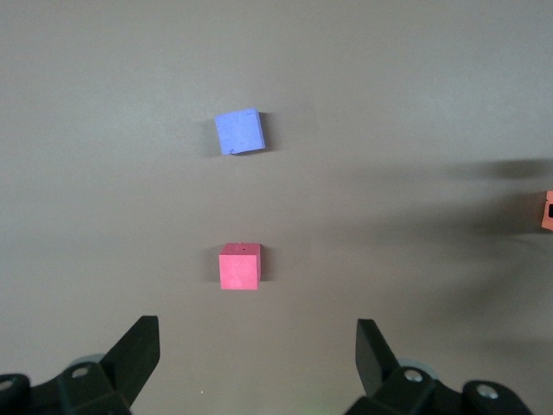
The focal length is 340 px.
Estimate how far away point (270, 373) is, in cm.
63.9
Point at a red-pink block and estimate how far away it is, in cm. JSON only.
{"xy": [239, 265], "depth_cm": 53.4}
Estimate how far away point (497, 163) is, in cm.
54.5
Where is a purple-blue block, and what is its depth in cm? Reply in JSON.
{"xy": [239, 131], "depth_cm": 49.1}
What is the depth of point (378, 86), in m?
0.53
